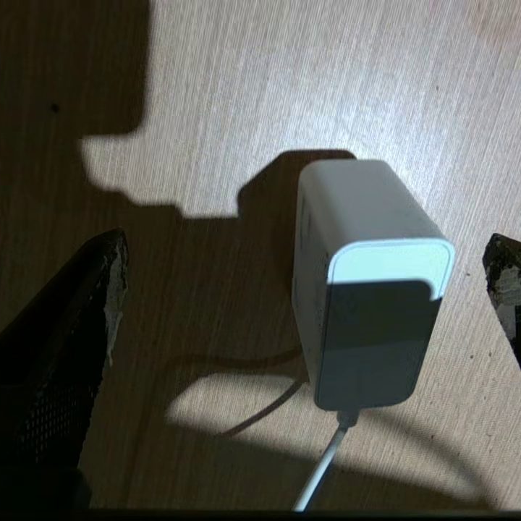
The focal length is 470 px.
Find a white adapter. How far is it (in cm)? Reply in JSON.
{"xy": [374, 252], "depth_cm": 9.7}
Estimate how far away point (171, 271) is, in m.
0.151
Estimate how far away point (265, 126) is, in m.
0.141
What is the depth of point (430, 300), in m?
0.105
